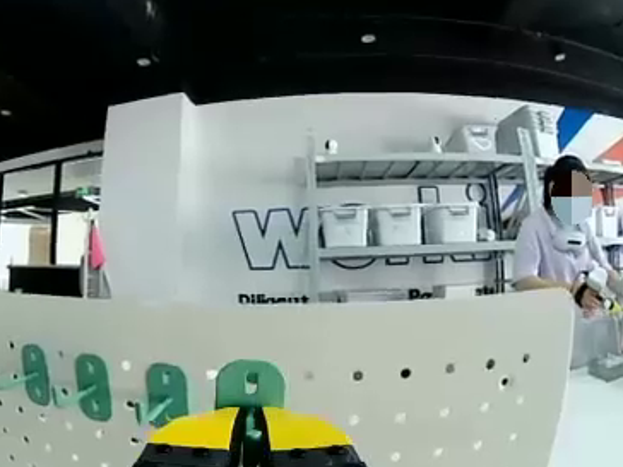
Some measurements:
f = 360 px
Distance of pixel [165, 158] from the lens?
Its depth is about 2.6 metres.
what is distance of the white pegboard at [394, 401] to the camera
Around 0.2 metres.
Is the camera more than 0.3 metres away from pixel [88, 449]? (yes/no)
No
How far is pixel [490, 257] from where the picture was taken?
2.7 metres, roughly.
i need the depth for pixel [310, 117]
Estimated at 2.9 metres.
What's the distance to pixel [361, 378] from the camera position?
About 0.2 metres.
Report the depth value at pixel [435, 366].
Its depth is about 0.2 metres.
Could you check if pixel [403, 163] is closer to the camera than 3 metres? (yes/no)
Yes
